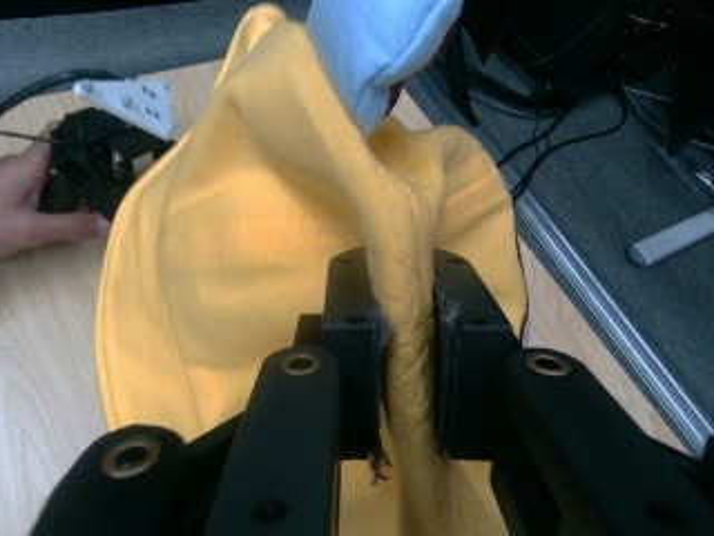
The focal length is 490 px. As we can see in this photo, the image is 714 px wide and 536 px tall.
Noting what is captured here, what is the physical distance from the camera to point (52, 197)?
0.371 meters

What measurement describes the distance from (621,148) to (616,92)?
279mm

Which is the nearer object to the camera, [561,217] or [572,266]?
[572,266]

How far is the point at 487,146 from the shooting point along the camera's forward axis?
1.479 metres

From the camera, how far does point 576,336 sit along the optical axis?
0.476 meters

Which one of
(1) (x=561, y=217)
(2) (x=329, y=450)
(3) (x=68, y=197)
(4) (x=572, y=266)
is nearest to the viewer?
(2) (x=329, y=450)

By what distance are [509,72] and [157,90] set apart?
4.952 ft

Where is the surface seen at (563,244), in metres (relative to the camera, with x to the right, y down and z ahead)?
(0.566, -0.064, 1.341)

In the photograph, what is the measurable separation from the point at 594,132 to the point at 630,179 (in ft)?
0.661

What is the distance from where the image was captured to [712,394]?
3.967ft

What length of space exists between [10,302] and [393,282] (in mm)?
406

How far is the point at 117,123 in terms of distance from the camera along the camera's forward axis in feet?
1.119

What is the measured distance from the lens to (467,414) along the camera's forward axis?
0.080m

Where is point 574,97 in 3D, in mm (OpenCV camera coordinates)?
(728, -572, 1631)

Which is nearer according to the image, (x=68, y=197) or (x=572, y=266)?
(x=68, y=197)

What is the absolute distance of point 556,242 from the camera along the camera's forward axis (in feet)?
4.394

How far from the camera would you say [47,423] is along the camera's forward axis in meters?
0.342

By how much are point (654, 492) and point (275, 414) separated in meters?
0.042

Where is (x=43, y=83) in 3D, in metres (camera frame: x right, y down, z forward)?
(-0.217, -0.127, 0.328)

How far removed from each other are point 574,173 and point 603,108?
1.242ft

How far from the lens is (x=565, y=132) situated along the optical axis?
5.205 feet

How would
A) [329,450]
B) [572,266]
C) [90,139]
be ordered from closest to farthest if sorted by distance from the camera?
[329,450] < [90,139] < [572,266]

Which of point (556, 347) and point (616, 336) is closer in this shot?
point (556, 347)
